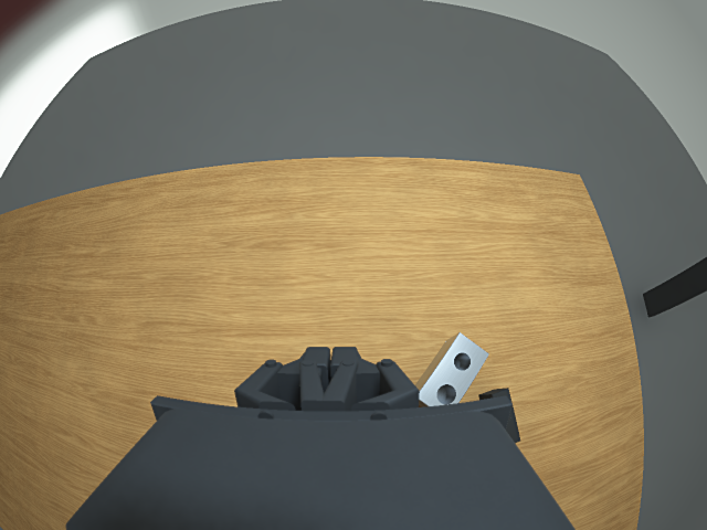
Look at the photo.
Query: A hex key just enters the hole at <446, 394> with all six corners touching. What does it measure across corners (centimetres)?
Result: 2.1
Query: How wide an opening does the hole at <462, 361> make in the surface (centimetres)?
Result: 1.9
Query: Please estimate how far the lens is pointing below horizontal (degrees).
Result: 66
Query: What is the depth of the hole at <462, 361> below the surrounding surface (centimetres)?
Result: 3.3
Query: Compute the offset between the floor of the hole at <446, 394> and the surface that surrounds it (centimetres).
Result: 3.3
